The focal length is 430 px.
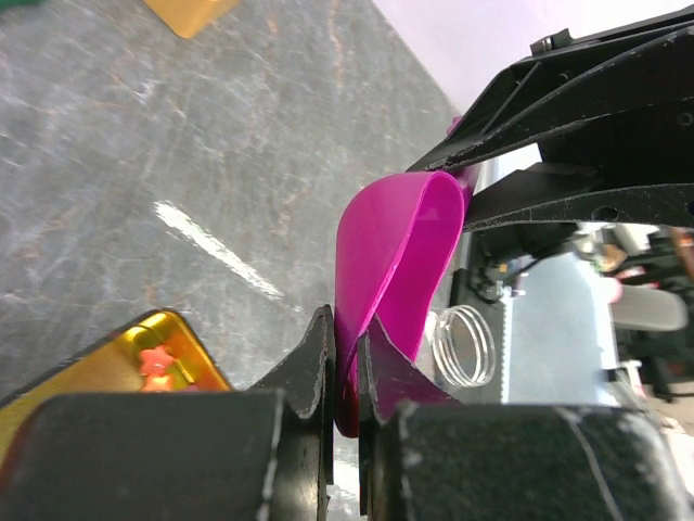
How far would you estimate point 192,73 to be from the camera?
14.89 inches

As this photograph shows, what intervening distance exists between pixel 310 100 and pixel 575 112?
1.212 ft

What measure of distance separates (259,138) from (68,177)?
0.580 ft

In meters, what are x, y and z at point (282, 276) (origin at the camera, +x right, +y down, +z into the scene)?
(-0.063, 0.012, 0.378)

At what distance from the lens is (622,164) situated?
190 millimetres

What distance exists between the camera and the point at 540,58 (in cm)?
19.4

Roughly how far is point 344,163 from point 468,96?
0.42 meters

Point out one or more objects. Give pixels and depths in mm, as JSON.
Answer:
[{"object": "scoop", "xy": [396, 251], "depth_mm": 128}]

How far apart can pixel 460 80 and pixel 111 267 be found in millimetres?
689

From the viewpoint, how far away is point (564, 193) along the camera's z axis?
0.634 ft

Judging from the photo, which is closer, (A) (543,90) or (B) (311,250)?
(A) (543,90)

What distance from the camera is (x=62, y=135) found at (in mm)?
284

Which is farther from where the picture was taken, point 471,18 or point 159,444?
point 471,18

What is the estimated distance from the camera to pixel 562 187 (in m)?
0.20

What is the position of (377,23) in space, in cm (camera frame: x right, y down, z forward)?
(3.9, -37.9, 67.0)

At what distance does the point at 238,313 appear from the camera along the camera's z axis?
0.34 meters

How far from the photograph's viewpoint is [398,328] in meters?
0.18

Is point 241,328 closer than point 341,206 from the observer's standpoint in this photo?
Yes
